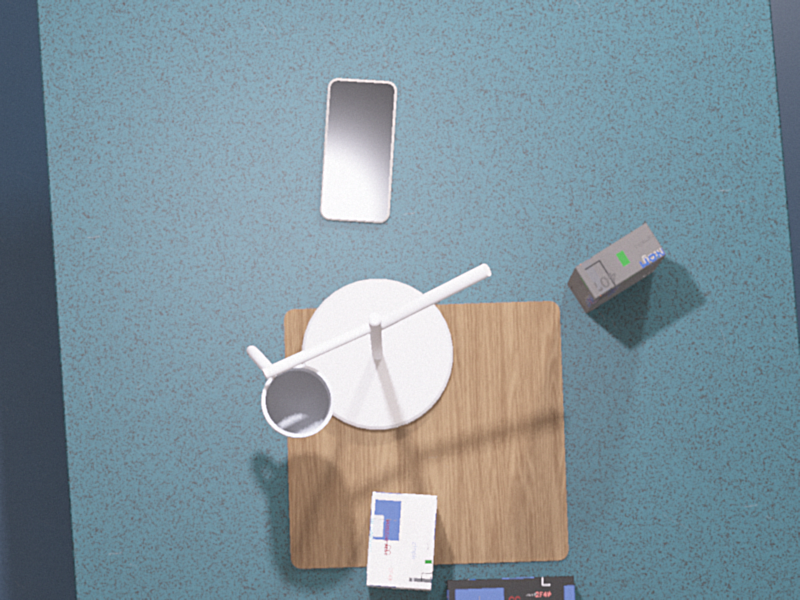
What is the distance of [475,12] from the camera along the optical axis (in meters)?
3.68

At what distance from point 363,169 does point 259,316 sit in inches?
7.56

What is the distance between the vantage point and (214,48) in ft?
12.07

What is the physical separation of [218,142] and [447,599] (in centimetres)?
54.7

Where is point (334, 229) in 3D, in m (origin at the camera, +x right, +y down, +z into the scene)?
(-0.070, -0.075, 3.661)

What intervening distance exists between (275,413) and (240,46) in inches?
18.75

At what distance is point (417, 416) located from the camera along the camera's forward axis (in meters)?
3.63

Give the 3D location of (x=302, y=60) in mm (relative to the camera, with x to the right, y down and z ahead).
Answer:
(-105, -257, 3678)

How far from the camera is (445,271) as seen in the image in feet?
12.00

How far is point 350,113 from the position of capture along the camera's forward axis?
366.4 cm

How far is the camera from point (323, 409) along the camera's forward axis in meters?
3.40

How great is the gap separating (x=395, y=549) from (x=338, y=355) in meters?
0.26

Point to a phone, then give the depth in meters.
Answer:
[358, 150], 3.660 meters

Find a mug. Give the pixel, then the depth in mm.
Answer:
(295, 398), 3404 mm

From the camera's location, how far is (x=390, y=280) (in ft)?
11.95

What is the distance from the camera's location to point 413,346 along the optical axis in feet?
11.92
